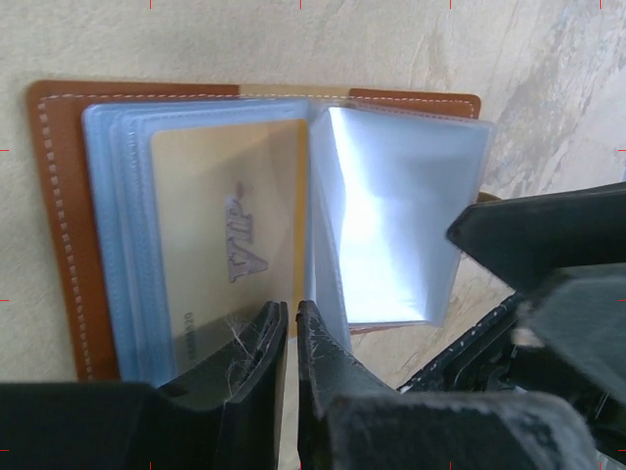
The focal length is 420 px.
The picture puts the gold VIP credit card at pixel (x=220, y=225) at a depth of 139 mm.
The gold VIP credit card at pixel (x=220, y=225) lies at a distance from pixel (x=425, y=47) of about 123 mm.
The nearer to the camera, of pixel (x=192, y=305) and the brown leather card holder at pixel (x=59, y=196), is the brown leather card holder at pixel (x=59, y=196).
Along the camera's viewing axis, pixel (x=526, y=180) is 302 mm out.
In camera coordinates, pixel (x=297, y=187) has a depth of 155 mm.
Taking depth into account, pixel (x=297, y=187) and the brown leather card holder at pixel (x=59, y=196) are 77 mm apart.
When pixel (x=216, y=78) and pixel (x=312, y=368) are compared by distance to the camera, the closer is pixel (x=312, y=368).
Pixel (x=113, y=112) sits 109 mm from the camera.
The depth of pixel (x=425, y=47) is 187 mm.
